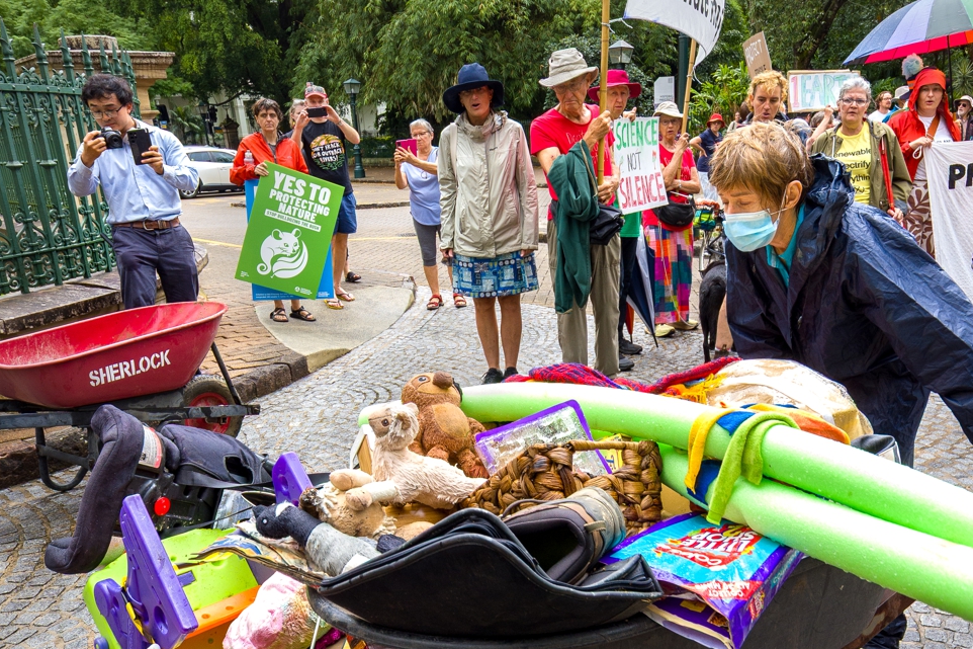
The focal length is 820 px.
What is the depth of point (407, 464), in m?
1.952
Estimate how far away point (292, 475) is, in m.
2.260
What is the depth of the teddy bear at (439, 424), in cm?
207.4
